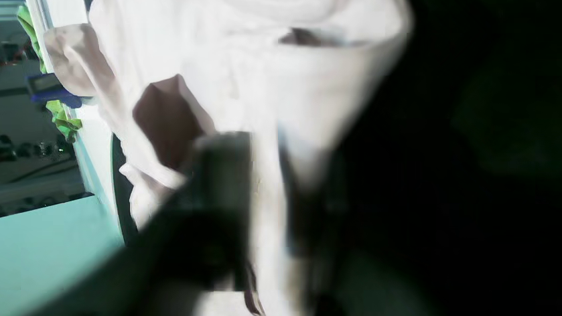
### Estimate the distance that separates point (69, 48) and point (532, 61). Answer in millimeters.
402 millimeters

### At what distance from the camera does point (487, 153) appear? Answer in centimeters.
9.1 centimeters or so.

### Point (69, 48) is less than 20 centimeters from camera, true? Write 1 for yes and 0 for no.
0

